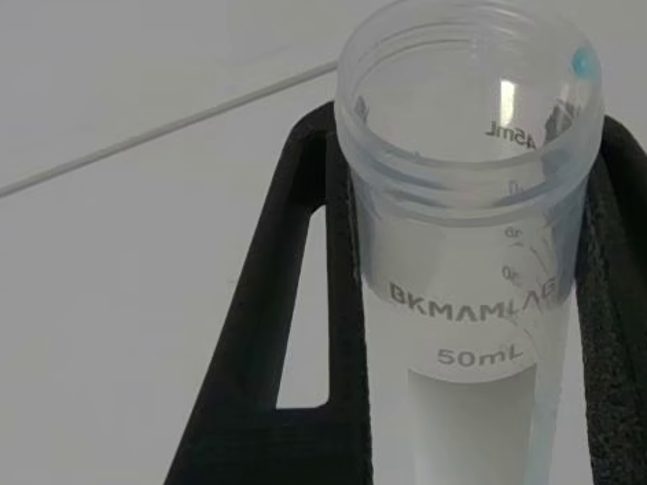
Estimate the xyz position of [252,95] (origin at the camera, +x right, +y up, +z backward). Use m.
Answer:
(-0.034, 0.072, -0.430)

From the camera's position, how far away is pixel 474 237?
4.27 inches

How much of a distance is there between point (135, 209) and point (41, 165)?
0.067 m

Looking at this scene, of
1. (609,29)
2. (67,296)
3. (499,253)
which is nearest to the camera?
(499,253)

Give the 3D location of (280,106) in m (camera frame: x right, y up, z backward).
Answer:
(-0.019, 0.065, -0.421)

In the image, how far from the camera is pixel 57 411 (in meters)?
0.425

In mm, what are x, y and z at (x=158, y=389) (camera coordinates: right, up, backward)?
(-72, -64, -406)

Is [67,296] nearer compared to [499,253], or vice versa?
[499,253]

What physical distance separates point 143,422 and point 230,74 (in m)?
0.168

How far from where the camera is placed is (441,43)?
126 millimetres

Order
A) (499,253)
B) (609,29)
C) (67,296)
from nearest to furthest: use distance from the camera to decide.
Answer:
(499,253)
(609,29)
(67,296)

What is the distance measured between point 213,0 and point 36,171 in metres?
0.127

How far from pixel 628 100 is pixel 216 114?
0.645 ft

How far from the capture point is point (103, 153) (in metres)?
0.457

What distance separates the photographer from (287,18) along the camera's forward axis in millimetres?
434

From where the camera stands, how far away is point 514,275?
0.113 metres

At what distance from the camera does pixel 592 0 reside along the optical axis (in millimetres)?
373

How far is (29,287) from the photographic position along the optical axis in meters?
0.450

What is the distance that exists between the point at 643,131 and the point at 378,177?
0.272m

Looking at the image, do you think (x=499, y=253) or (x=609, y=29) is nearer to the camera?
(x=499, y=253)

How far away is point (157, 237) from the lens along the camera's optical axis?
0.428 meters
